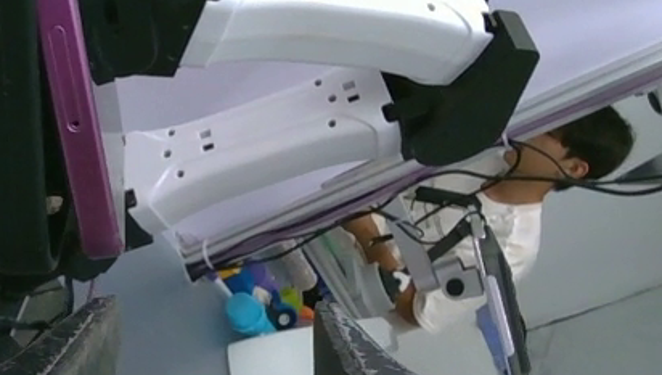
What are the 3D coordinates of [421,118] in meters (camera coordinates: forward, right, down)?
(0.462, 0.057, -0.045)

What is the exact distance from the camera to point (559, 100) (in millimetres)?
791

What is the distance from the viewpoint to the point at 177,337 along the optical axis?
77.3cm

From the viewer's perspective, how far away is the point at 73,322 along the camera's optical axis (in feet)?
0.396

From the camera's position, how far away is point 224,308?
0.928 m

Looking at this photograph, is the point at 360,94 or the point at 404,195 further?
the point at 404,195

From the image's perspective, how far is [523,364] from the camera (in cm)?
71.2

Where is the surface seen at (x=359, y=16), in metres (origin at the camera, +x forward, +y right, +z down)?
(0.363, 0.013, -0.088)

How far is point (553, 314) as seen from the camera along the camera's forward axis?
3.301 metres

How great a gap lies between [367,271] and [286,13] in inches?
49.69

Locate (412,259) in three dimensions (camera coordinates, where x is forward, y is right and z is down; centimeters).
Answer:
(90.9, 10.1, 9.4)

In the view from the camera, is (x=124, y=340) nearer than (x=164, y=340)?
Yes

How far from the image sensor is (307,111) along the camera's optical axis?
1.569ft

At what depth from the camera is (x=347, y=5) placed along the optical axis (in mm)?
357

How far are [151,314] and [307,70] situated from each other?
1.046ft

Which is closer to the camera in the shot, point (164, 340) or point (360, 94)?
point (360, 94)

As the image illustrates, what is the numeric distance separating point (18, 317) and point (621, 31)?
2.219 ft

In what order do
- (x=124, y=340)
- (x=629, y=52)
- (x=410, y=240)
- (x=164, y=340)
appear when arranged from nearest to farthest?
(x=124, y=340), (x=164, y=340), (x=629, y=52), (x=410, y=240)

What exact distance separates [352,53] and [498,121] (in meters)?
0.127

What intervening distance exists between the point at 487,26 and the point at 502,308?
1.226 ft

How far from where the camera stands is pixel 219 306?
0.922 metres

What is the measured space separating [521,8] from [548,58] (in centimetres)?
7.0

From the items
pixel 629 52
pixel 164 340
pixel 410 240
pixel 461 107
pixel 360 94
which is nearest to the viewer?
pixel 461 107
